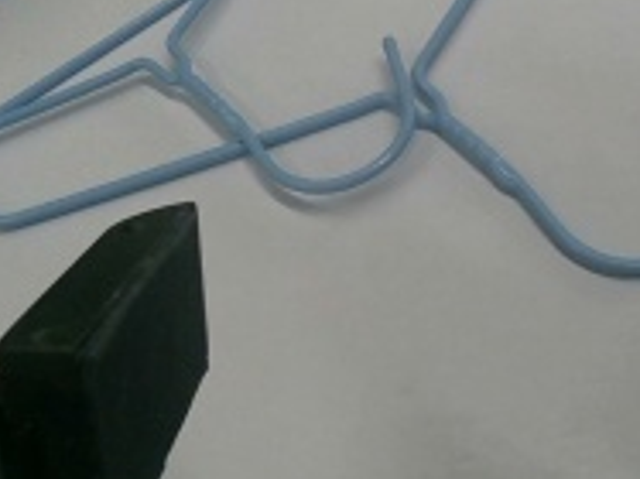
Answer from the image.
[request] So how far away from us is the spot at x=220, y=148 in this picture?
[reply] It's roughly 23.5 cm from the lens.
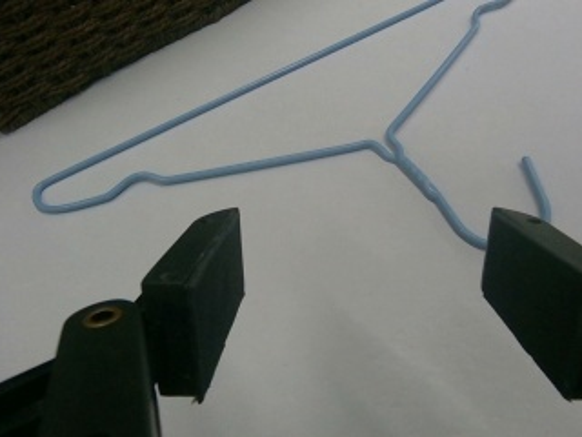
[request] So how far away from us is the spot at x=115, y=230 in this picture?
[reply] It's roughly 23.6 cm from the lens.
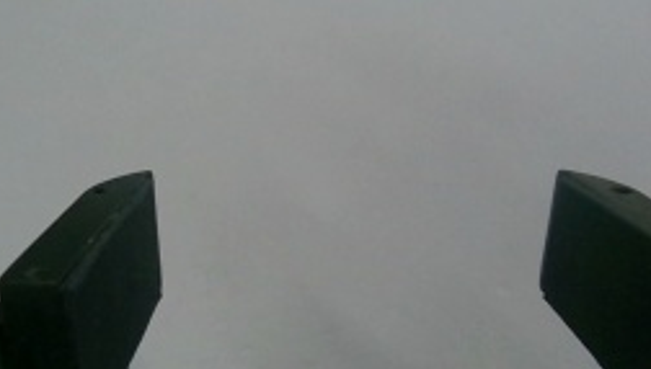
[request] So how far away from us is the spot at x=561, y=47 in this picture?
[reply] It's roughly 22.5 cm from the lens.
